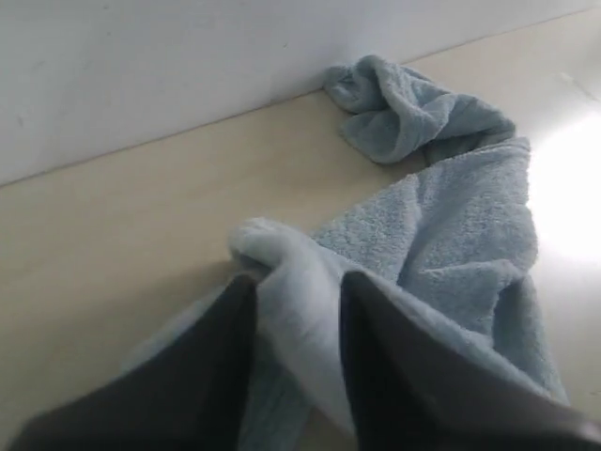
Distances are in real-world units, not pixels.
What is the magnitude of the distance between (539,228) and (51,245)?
1.367ft

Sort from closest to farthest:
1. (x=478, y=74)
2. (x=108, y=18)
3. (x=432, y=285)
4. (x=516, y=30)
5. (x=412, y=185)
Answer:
(x=108, y=18)
(x=432, y=285)
(x=412, y=185)
(x=478, y=74)
(x=516, y=30)

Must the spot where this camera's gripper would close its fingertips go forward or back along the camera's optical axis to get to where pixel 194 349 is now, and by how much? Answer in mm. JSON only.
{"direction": "back", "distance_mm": 41}

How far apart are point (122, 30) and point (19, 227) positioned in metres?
0.126

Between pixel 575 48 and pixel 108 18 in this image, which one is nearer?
pixel 108 18

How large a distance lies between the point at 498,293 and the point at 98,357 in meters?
0.261

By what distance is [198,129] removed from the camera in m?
0.379

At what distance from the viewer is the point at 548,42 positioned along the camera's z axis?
901mm

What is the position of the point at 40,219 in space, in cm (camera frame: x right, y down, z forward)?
(-15.2, 0.9, 27.5)

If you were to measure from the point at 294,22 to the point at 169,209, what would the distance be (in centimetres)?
17.6

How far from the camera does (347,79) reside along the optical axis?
474mm

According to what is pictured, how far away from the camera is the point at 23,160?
278 mm

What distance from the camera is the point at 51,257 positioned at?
261mm

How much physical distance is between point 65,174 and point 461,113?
0.344m

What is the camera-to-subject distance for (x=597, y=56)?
96.2 cm

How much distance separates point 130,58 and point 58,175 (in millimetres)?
90

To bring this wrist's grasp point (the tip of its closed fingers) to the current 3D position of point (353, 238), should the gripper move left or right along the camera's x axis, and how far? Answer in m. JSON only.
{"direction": "right", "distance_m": 0.039}

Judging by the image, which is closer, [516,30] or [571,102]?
[571,102]

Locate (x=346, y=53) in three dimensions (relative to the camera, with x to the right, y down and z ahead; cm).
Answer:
(4.8, -15.3, 46.9)

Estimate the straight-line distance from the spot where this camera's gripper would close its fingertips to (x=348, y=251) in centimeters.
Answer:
21.8

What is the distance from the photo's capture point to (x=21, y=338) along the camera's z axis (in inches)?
8.97

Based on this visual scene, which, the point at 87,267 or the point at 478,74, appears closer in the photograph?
the point at 87,267

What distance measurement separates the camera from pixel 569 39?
0.966 meters

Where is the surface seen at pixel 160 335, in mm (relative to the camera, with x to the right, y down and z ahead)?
(-75, 71, 252)

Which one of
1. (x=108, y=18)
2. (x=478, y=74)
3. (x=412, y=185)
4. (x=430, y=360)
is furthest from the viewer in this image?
(x=478, y=74)

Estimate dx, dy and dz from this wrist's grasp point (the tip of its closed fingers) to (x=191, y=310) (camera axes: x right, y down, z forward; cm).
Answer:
(-6.3, 2.9, 14.5)

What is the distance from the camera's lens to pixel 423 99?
44.6cm
